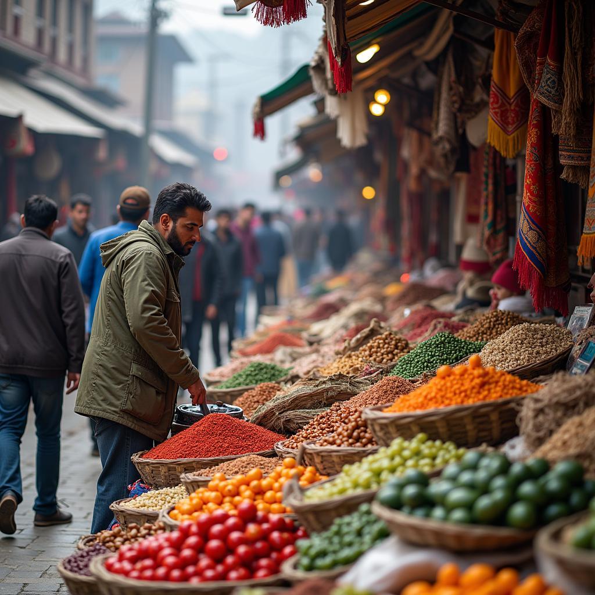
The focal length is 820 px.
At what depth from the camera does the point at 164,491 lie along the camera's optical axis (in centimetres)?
411

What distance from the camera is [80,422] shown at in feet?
28.5

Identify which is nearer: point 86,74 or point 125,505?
point 125,505

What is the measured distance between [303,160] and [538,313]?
11.9 metres

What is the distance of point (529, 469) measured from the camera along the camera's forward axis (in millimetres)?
2674

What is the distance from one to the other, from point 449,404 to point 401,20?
367cm

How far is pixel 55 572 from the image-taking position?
445 centimetres

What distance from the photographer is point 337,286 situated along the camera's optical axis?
51.9ft

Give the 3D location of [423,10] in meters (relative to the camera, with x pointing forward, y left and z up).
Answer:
(6.00, -0.93, 2.11)

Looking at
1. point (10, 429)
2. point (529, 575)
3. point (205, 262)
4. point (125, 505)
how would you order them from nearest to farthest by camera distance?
point (529, 575) < point (125, 505) < point (10, 429) < point (205, 262)

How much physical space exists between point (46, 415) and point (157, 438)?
1.30 metres

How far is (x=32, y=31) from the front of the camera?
60.1ft

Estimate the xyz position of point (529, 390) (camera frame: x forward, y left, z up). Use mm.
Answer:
(3457, -981, -393)

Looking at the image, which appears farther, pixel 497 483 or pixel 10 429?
pixel 10 429

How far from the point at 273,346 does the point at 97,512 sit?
13.3 ft

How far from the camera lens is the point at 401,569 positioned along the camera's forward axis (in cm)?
251

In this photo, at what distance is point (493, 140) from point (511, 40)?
61 cm

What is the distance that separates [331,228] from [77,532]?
15224 mm

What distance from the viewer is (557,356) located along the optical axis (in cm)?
417

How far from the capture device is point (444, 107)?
6.75 meters

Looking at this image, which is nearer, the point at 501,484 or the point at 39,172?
the point at 501,484

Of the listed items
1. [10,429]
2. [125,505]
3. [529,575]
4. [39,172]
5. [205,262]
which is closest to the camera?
[529,575]

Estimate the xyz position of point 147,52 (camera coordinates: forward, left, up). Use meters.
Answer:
(16.80, 3.08, 5.04)
